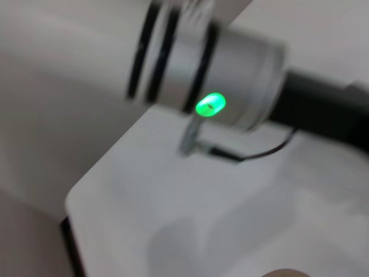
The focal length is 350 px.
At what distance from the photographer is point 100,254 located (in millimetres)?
531

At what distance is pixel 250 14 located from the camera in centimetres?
68.0

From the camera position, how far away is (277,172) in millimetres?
429

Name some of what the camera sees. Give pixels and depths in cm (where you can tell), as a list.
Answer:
- thin dark cable (269, 152)
- white counter (145, 202): 54.0 cm
- green lamp (210, 104)

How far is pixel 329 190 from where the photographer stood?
378mm

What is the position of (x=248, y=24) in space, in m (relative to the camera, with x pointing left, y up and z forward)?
(-0.113, 0.217, 0.663)

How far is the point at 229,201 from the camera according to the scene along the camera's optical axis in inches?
17.58

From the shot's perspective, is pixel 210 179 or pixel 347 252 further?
pixel 210 179

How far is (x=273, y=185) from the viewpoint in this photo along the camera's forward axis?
422 mm

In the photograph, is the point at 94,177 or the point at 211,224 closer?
the point at 211,224

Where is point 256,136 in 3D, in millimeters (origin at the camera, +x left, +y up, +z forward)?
(-94, 4, 483)

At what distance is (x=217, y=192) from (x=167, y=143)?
16.2cm

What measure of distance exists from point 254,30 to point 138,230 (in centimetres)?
40.4

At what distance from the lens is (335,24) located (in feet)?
1.713

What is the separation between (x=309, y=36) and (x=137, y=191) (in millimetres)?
362

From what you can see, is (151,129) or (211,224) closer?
(211,224)

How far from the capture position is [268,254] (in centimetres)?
37.5

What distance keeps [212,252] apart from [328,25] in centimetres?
37.2
